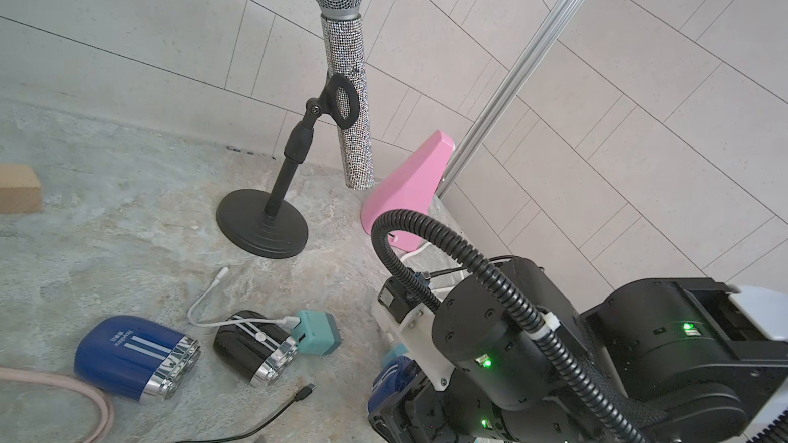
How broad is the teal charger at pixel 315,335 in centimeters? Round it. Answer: Around 5 centimetres
